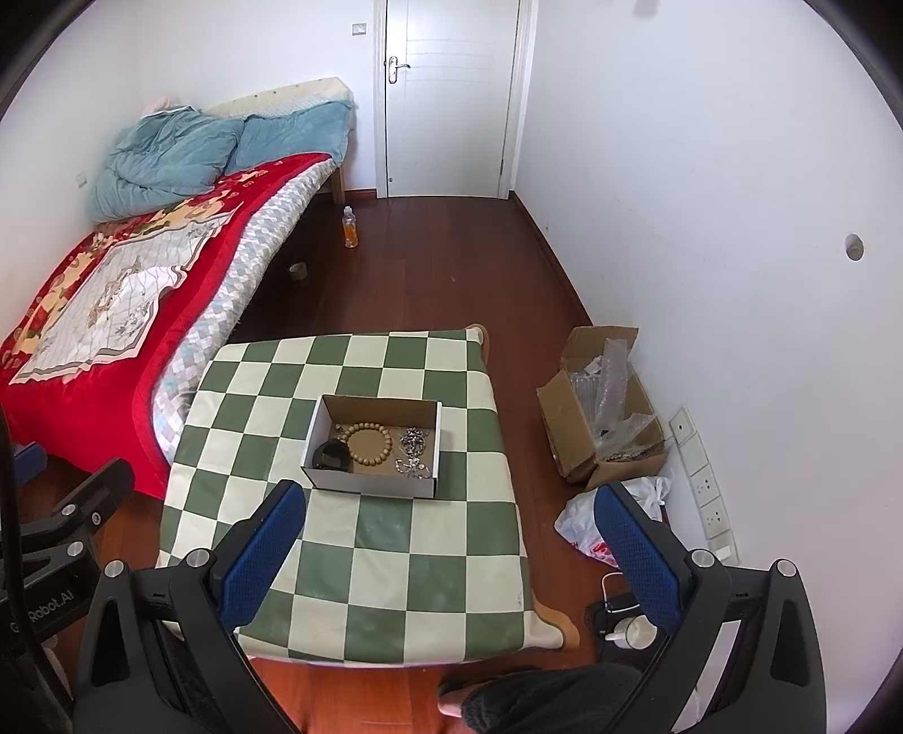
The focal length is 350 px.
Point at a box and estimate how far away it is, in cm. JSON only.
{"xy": [333, 411], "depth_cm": 49.8}
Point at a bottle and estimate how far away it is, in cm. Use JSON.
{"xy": [349, 222], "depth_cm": 156.0}
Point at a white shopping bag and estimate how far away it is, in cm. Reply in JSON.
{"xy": [575, 523], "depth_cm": 77.6}
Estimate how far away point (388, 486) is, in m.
0.429
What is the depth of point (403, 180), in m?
2.032
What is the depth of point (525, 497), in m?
0.900
